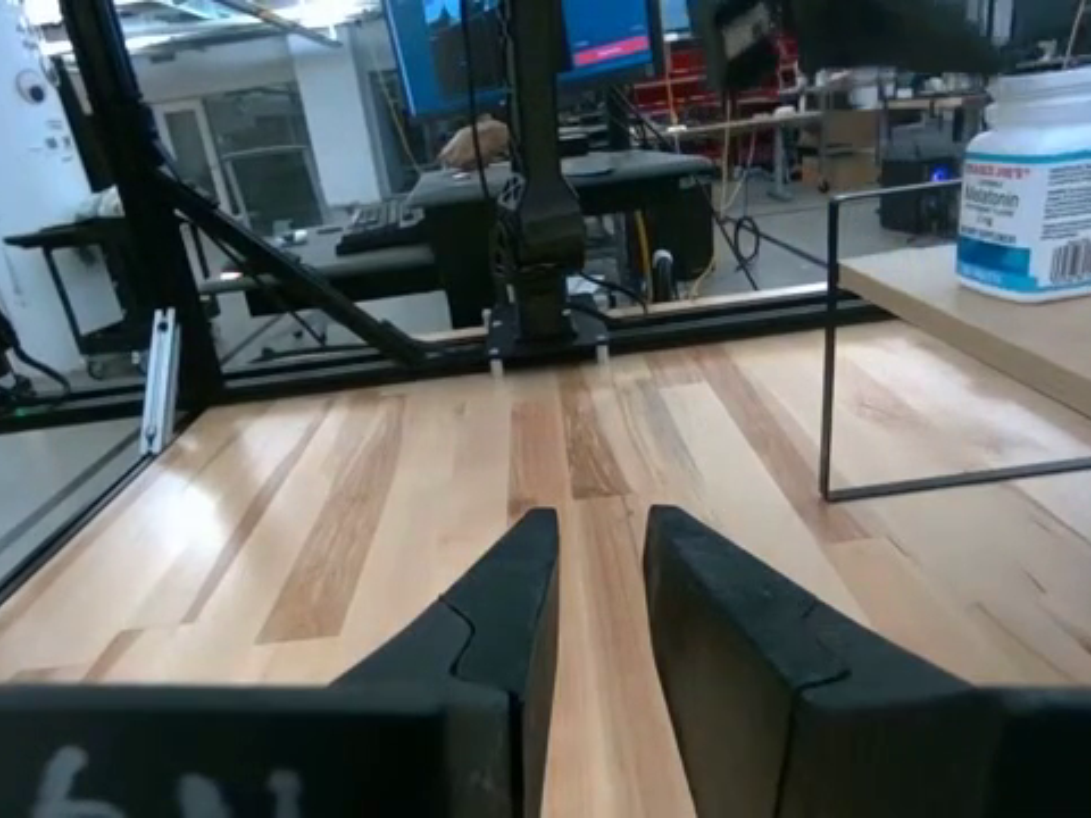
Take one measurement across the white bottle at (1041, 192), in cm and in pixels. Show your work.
Actual size ≈ 8.3 cm
Edge pixels: (1033, 300), (1051, 73)
Size in the image = √((1051 - 1033)² + (300 - 73)²) = 228 px
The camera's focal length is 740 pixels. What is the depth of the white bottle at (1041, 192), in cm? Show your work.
Distance from the camera = focal length × actual size / size in the image = 740 × 8.3 / 228 = 26.9 cm
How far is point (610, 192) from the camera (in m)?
1.017
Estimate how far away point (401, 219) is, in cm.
120.5
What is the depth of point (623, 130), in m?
1.298
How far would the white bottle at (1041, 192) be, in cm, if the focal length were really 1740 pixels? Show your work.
Distance from the camera = focal length × actual size / size in the image = 1740 × 8.3 / 228 = 63.3 cm
